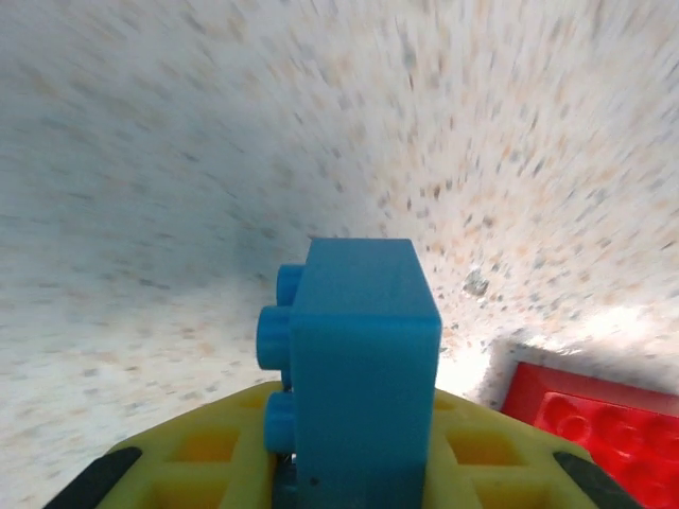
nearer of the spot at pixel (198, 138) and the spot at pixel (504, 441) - The spot at pixel (504, 441).
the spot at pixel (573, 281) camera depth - 0.133 metres.
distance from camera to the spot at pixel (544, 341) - 0.137 metres.
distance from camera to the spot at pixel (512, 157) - 0.124 metres.
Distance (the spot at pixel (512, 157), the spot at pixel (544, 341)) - 0.062 metres.
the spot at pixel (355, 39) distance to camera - 0.115 metres.
